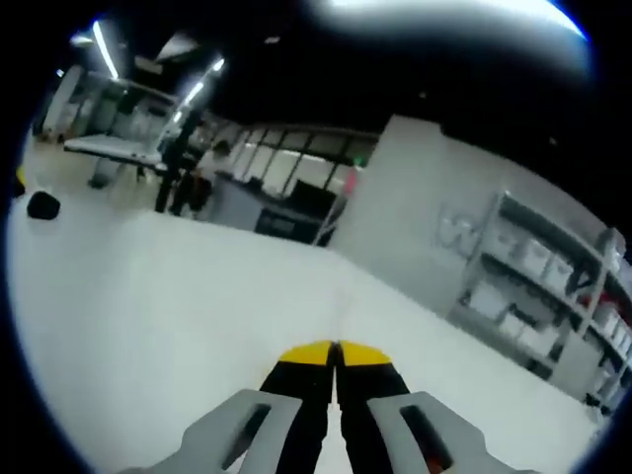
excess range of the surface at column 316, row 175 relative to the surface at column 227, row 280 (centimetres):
351
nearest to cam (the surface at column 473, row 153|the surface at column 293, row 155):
surface at column 473, row 153
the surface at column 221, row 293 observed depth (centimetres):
28
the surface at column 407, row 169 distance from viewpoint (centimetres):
246
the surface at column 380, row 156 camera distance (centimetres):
261
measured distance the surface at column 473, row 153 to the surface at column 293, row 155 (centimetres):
344
